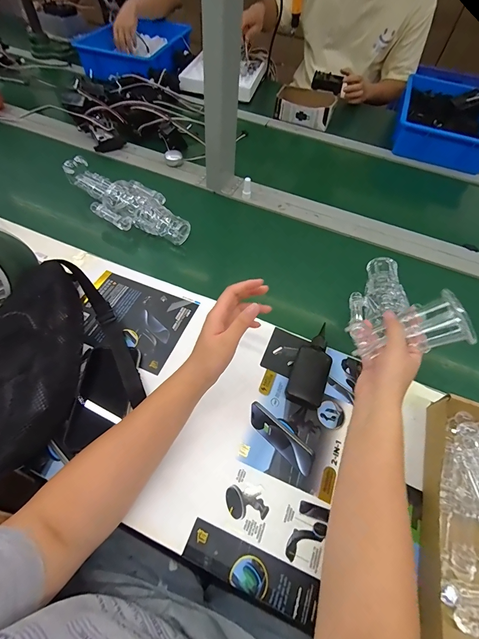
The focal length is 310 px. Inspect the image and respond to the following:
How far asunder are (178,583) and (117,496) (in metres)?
0.24

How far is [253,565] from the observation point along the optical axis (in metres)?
0.37

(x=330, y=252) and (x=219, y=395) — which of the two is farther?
(x=330, y=252)

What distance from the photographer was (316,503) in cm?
40.2

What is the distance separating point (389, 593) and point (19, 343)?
1.635 ft

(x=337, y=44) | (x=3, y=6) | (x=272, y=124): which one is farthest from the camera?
(x=3, y=6)

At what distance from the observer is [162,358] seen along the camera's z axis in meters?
0.49

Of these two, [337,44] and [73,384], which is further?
[337,44]

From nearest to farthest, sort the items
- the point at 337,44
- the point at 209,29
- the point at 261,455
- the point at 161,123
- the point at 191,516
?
the point at 191,516 < the point at 261,455 < the point at 209,29 < the point at 161,123 < the point at 337,44

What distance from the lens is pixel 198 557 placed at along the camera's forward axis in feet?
1.21

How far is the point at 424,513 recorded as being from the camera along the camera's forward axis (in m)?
0.39

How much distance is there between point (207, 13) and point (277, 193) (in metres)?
0.36

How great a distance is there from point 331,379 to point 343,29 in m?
1.31

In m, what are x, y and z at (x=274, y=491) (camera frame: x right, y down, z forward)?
(0.046, 0.223, 0.407)

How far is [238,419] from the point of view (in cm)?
45.1

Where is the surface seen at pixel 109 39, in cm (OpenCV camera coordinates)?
(-47.8, -103.4, 109.4)

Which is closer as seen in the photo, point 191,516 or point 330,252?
point 191,516

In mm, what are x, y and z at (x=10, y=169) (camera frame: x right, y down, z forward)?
(-737, -482, 973)

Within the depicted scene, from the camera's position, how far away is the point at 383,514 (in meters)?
0.32

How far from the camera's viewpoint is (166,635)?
0.34m

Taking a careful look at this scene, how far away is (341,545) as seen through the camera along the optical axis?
1.065 feet

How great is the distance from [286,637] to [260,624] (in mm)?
38

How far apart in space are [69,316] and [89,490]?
0.791ft
